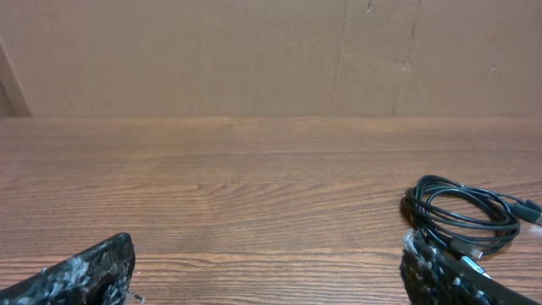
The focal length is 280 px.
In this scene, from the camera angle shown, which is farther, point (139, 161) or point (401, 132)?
point (401, 132)

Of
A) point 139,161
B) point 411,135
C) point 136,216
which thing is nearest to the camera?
point 136,216

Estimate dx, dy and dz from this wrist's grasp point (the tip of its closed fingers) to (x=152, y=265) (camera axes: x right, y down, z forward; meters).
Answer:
(-0.123, 0.083, 0.189)

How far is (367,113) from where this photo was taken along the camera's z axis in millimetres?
633

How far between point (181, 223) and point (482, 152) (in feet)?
1.69

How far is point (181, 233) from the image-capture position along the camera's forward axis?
0.32m

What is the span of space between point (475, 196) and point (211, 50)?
51.2 centimetres

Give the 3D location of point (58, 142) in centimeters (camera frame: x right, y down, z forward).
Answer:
(-40.0, -1.9, 51.0)

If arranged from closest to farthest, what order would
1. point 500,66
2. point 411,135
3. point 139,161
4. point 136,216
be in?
point 136,216
point 139,161
point 411,135
point 500,66

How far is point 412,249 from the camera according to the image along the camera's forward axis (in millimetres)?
90

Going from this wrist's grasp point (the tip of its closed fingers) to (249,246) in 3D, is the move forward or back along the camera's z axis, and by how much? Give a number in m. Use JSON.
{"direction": "forward", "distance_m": 0.212}

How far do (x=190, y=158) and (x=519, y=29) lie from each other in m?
0.69

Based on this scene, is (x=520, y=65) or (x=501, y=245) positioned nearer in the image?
(x=501, y=245)

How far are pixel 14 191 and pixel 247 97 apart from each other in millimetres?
420

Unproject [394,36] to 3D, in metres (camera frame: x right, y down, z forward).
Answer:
(0.247, -0.236, 0.550)

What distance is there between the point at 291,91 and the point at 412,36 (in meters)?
0.27

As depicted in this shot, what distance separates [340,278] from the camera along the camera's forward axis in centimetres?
27.2

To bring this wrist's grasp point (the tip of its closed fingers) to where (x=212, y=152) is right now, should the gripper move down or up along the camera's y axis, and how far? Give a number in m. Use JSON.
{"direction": "up", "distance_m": 0.034}

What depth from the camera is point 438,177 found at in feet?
1.27

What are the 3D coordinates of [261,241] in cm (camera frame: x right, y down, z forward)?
(-1.2, 10.1, 31.2)

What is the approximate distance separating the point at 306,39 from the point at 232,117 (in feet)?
0.74

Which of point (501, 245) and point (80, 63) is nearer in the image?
point (501, 245)

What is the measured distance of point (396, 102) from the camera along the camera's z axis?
24.44 inches

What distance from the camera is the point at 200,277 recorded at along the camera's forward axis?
0.894 ft

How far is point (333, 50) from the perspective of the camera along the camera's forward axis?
22.06 inches

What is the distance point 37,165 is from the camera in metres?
0.45

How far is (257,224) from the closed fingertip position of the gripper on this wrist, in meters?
0.25
